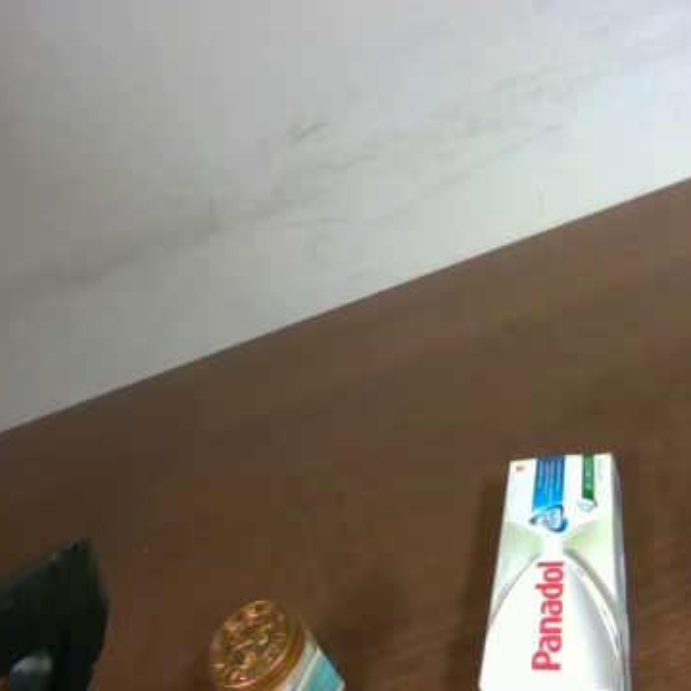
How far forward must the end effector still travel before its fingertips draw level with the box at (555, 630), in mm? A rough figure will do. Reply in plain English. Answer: For the fingertips to be even with the box at (555, 630), the arm must advance 93 mm.
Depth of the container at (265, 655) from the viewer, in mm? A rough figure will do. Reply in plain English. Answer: The range from the camera to the container at (265, 655) is 229 mm.
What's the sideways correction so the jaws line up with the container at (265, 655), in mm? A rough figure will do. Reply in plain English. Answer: To be in line with the container at (265, 655), the fingertips should slide 52 mm left.
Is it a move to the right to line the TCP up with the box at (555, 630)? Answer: yes
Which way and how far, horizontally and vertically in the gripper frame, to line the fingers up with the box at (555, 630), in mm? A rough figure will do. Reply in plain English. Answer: To center the box at (555, 630) on the tool axis, the gripper moves 56 mm right and 127 mm down.
